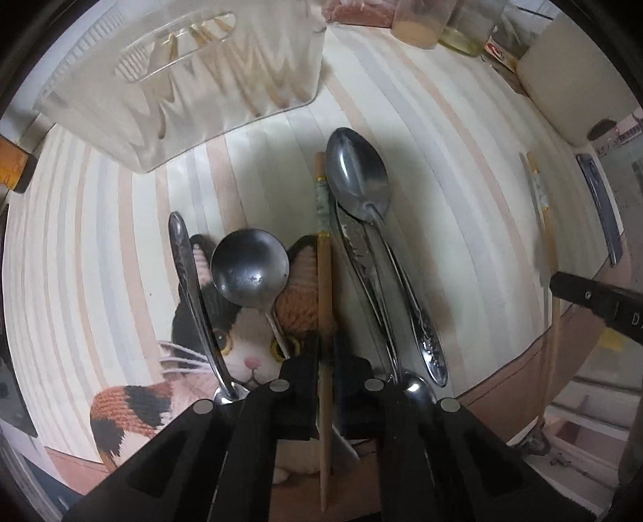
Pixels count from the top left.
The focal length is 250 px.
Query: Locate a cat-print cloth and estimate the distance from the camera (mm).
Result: (249, 353), 126 mm
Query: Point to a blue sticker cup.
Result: No blue sticker cup in this image
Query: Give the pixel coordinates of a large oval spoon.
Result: (357, 176)
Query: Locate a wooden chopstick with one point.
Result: (323, 261)
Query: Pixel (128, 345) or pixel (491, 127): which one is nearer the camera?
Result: Pixel (128, 345)
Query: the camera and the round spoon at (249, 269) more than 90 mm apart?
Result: Yes
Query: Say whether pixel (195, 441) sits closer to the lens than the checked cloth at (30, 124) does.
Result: No checked cloth in view
